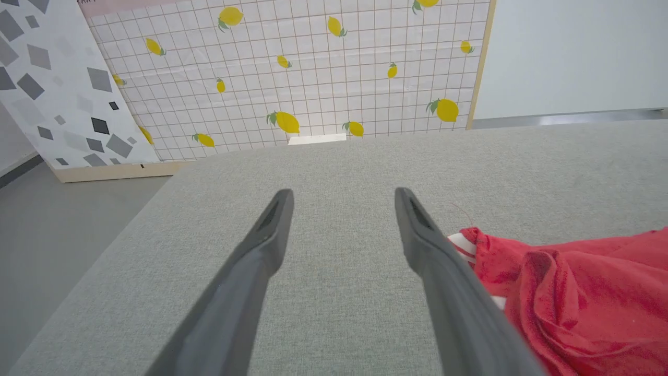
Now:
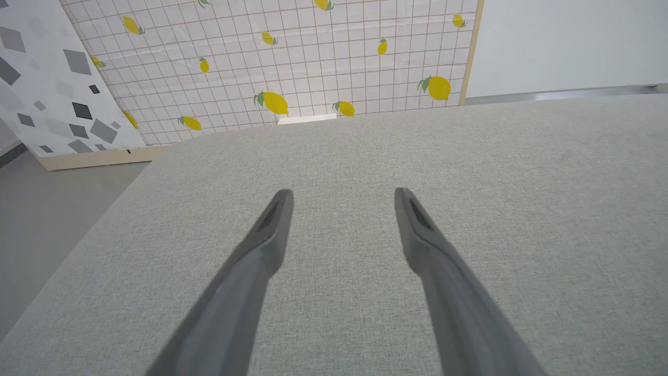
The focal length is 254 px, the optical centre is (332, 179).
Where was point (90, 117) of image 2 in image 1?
[107, 132]
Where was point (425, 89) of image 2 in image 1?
[433, 110]
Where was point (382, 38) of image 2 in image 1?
[392, 63]
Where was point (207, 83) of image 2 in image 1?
[223, 102]
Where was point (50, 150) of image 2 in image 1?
[65, 163]
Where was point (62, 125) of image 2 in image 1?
[79, 139]
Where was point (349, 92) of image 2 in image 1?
[359, 113]
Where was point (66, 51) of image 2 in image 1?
[89, 69]
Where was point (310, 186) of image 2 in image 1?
[329, 206]
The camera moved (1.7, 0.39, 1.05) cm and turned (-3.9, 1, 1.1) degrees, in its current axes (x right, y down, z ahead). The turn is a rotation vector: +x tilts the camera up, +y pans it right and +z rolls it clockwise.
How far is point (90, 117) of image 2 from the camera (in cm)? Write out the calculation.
In image 1: (107, 132)
Lens distortion: too large to triangulate
Depth ~ 95.0 cm
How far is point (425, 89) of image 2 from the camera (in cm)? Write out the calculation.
In image 1: (433, 110)
Lens distortion: small
Corrected for the turn = (433, 110) rotated by (3.9, -1, -1.1) degrees = (428, 90)
Shift in x = 428 - 425 = 3 px, too small to triangulate
Depth ~ 91.6 cm
